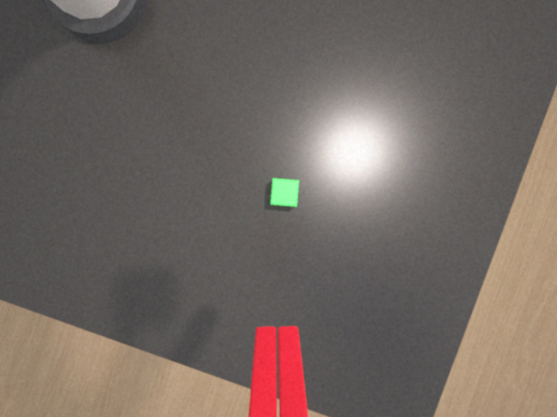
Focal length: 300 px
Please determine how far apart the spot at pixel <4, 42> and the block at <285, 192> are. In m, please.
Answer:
approx 0.303 m
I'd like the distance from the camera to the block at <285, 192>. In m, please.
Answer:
Around 0.266 m.
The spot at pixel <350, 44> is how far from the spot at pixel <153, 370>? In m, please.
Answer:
Just about 1.291 m.
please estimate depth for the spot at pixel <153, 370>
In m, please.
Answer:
It's roughly 1.161 m from the lens.
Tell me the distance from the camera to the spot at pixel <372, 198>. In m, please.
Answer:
It's 0.289 m away.
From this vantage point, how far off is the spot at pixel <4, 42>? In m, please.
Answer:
The spot at pixel <4, 42> sits about 0.288 m away.
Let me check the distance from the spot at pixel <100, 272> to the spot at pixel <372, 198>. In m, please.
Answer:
About 0.270 m.
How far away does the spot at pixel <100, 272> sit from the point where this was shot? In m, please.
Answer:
Somewhere near 0.292 m.
